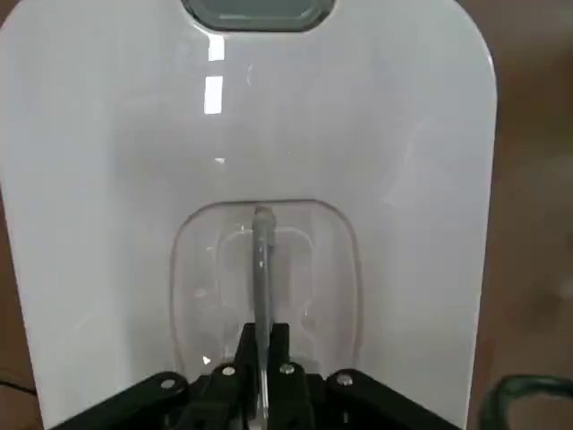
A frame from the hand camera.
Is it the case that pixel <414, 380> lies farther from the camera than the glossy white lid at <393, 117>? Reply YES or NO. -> YES
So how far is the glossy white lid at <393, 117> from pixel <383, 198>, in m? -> Approximately 0.036 m
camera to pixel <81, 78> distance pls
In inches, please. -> Approximately 5.4 in
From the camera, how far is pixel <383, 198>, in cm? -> Approximately 16.0 cm
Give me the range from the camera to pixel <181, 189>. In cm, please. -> Approximately 15.3 cm
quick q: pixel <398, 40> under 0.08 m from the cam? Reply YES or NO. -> NO
